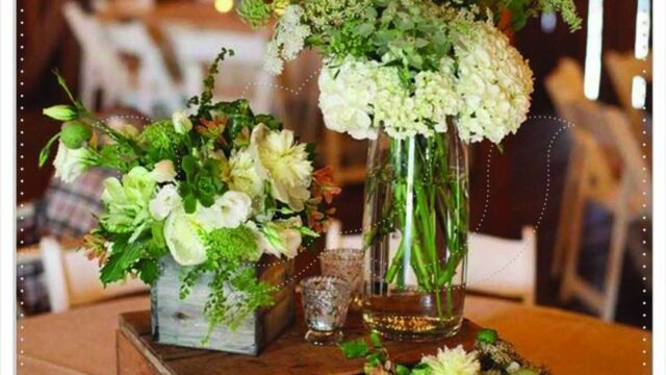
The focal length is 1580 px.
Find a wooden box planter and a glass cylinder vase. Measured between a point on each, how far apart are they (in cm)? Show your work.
Wooden box planter: pixel (194, 319), depth ≈ 166.1 cm
Glass cylinder vase: pixel (415, 235), depth ≈ 169.9 cm
Difference in the image plane ≈ 25.0 cm
Depth difference = 169.9 − 166.1 = 3.8 cm
Straight-line distance = √(difference in the image plane² + depth difference²) = √(25.0² + 3.8²) = 25.3 cm
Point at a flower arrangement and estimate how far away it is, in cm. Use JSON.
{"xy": [198, 195], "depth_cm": 156.2}
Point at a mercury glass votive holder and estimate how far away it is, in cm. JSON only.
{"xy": [325, 308], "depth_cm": 170.3}
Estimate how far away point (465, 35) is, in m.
1.619
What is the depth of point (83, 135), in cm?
161.7
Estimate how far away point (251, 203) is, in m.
1.585
